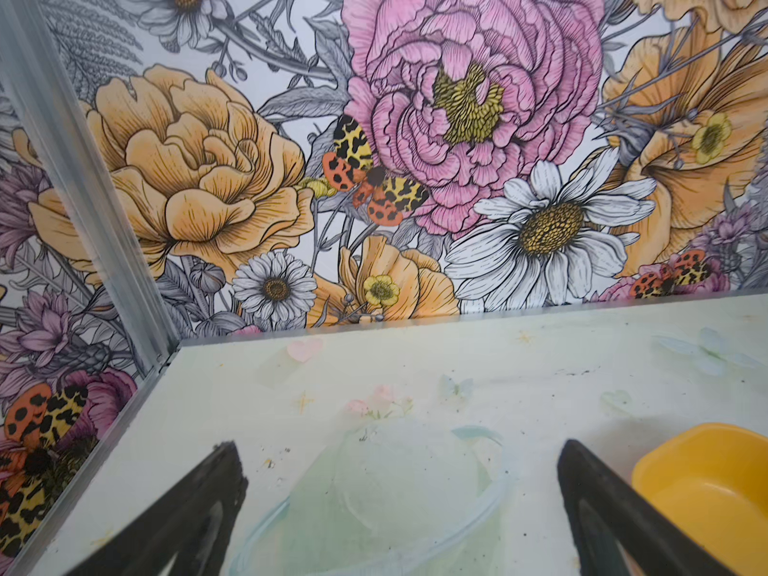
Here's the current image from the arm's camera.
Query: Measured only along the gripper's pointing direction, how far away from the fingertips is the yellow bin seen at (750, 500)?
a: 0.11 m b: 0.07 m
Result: a
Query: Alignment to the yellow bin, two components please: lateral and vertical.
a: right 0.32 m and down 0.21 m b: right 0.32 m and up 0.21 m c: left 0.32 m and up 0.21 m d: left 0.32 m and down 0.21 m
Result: a
